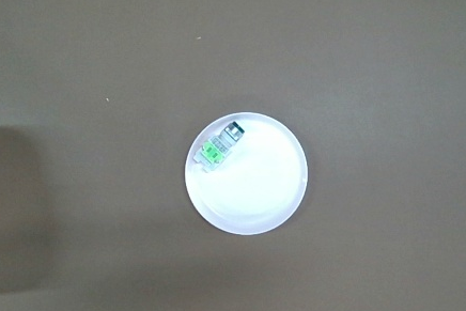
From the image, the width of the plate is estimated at 18.4 cm.
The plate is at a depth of 64.1 cm.
